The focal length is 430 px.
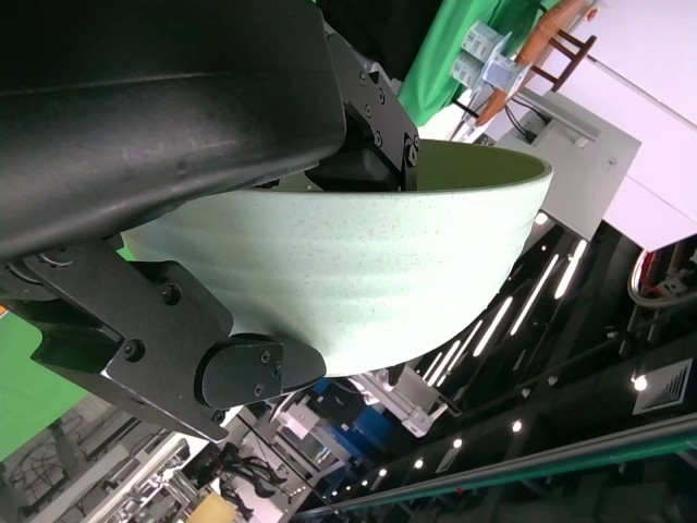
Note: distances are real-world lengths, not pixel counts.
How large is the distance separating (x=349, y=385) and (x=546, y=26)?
2613mm

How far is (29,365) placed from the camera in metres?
0.51

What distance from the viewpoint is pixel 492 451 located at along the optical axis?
16.924 feet

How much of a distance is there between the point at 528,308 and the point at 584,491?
2.61 m

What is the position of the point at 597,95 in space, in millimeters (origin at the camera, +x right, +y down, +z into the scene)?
(900, -622, 1571)

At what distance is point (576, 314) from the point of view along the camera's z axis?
511.3 cm

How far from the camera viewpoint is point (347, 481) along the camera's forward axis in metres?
6.43

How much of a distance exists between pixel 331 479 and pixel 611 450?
430.2 cm

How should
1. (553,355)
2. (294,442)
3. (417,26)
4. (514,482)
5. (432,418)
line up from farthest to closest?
1. (294,442)
2. (553,355)
3. (514,482)
4. (432,418)
5. (417,26)

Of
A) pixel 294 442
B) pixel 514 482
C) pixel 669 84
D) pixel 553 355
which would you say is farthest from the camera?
pixel 294 442

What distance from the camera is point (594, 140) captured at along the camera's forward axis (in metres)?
1.18

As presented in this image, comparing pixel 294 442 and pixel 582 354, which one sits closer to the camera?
pixel 582 354

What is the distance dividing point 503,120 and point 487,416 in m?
5.13

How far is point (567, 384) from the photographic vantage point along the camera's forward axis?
471.3cm

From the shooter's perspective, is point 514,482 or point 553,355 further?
point 553,355

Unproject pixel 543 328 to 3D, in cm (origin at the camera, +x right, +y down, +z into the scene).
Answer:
(257.3, 89.9, 580.2)

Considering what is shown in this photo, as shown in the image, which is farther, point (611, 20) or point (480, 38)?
point (611, 20)

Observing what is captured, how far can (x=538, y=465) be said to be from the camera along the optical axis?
3942 mm

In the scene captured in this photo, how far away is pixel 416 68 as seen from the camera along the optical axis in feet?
2.56

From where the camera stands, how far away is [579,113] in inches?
48.35

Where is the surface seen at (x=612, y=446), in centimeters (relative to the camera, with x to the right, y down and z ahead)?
(200.3, 142.9, 328.4)

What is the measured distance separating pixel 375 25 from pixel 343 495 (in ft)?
22.42

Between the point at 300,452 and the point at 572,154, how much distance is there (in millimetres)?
5858
